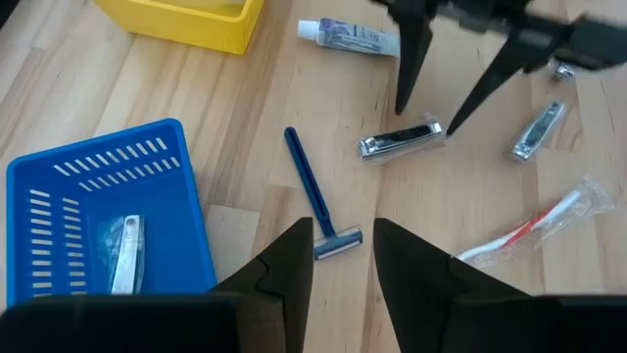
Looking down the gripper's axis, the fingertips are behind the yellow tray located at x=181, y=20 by 20.7 cm.
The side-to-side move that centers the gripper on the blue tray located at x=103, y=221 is 17.8 cm to the left.
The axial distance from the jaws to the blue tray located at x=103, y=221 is 12.5 cm.
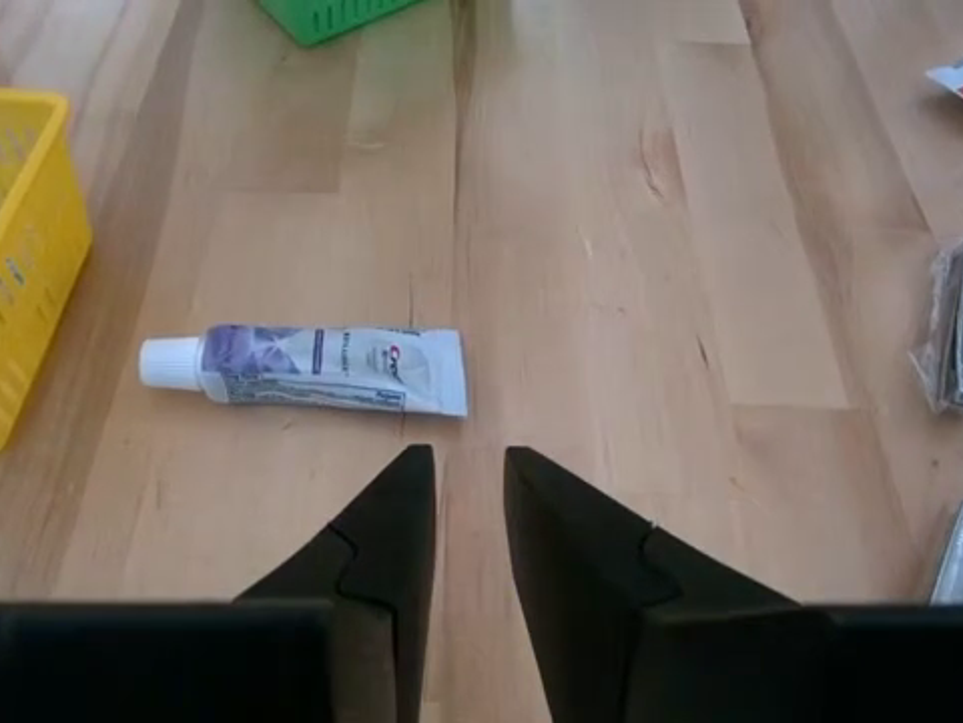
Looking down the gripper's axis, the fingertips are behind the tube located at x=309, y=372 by 8.9 cm.
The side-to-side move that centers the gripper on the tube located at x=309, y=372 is 4.2 cm to the left.
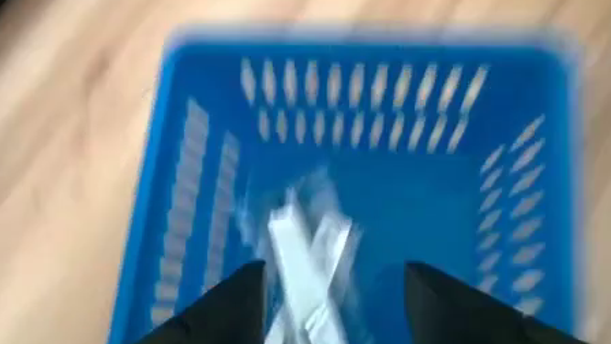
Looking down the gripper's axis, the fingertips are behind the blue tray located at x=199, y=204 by 3.9 cm.
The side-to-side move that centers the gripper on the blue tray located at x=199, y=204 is 4.2 cm to the left.
